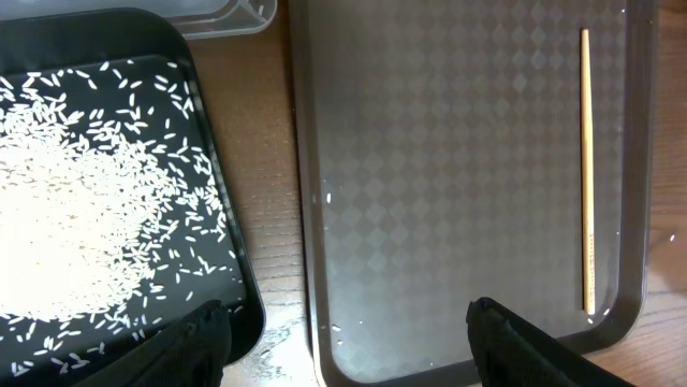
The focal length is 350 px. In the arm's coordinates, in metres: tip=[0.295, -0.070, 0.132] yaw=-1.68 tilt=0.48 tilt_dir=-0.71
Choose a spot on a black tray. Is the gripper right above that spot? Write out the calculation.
Black tray: at (232, 247)
Going straight down, the gripper lands at: (283, 229)
Gap right in the picture ≈ -0.033 m
Gap up in the picture ≈ -0.011 m
Picture right, in the arm's axes = (cos(yaw), sin(yaw)) = (cos(-1.68), sin(-1.68)) = (-0.109, -0.994)
Picture up, in the arm's axes = (-sin(yaw), cos(yaw)) = (0.994, -0.109)
Move = gap right × picture right + gap up × picture up = -0.033 × (-0.109, -0.994) + (-0.011) × (0.994, -0.109) = (-0.007, 0.034) m
Target = tip + move = (0.295, -0.070) + (-0.007, 0.034) = (0.288, -0.036) m
Length of the move = √((-0.007)² + 0.034²) = 0.035 m
Lined up (within 0.02 m)? 0.035 ≥ 0.02, so no
